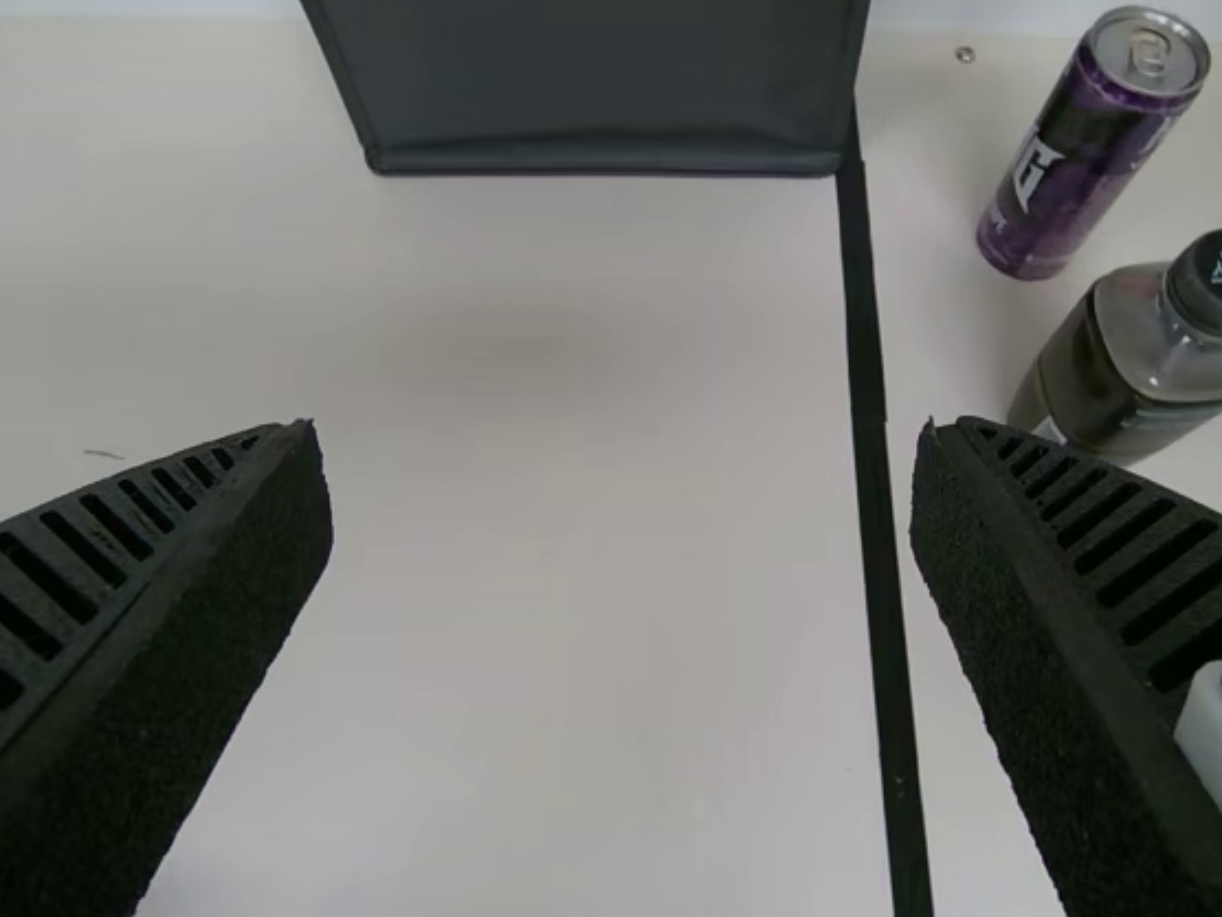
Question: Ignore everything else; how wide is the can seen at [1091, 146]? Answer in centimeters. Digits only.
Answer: 5.5

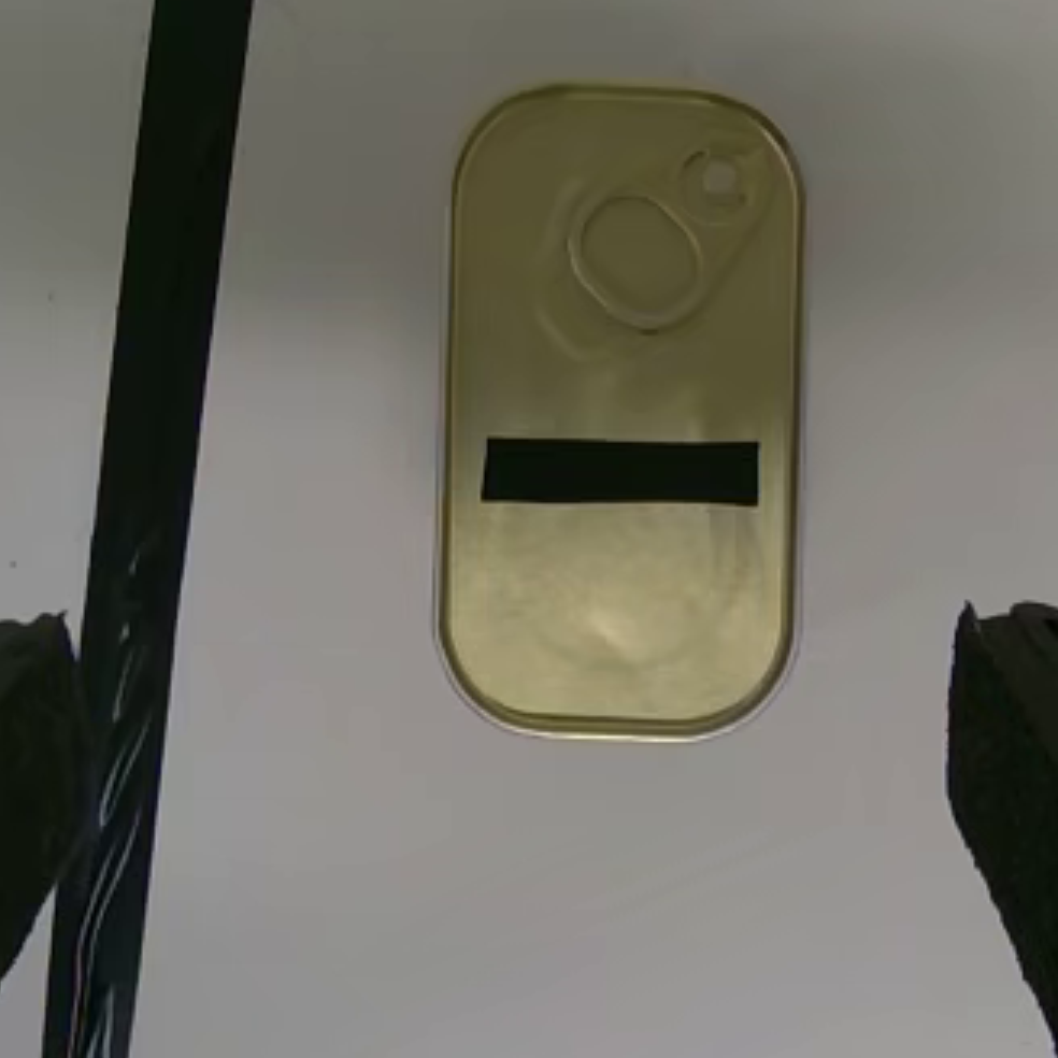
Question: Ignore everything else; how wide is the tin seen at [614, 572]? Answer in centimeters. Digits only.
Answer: 5.6

